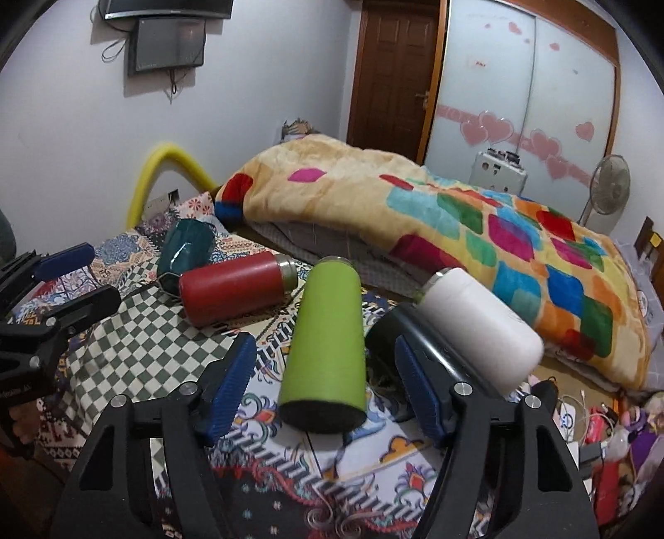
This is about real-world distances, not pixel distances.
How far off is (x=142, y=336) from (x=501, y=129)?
7.038 feet

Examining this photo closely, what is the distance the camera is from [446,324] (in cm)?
21.1

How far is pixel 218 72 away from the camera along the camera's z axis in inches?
39.01

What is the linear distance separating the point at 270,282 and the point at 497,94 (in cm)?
204.0

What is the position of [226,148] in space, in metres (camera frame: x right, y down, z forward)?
(-0.600, -0.772, 1.344)

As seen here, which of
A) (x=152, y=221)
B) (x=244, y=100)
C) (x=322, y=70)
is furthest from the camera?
(x=322, y=70)

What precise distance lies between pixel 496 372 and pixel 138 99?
4.623 ft

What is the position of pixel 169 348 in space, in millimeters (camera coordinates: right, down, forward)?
(-161, 76, 223)

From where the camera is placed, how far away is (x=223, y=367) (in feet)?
0.288

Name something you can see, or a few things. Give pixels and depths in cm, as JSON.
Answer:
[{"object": "blanket", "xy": [415, 207], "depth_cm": 51.5}, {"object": "green flask", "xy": [326, 346], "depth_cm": 18.0}]

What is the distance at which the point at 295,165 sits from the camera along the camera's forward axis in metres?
0.686

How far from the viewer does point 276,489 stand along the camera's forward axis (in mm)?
136

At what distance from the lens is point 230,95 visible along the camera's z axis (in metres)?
1.150

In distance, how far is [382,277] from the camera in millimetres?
593

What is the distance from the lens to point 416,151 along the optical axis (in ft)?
7.383

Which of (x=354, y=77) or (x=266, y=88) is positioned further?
(x=354, y=77)

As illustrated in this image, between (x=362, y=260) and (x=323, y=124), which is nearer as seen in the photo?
(x=362, y=260)

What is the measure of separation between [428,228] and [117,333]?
540 mm
